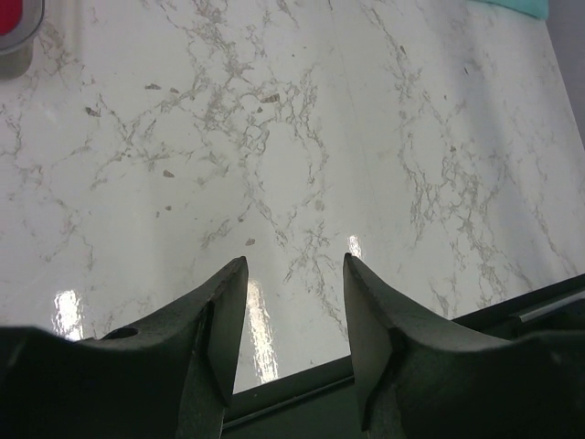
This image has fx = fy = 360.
Relative to the camera, the surface at (310, 222) sits at a depth of 16in.
As for the surface at (284, 261) and the surface at (511, 289), the farther away is the surface at (511, 289).
The surface at (229, 109) is at a depth of 15in.
The surface at (144, 157) and the surface at (373, 420) are 13in apart.
From the lens, the surface at (373, 420) is about 4in away.
The estimated depth of the surface at (332, 58) from the camera is 18in.
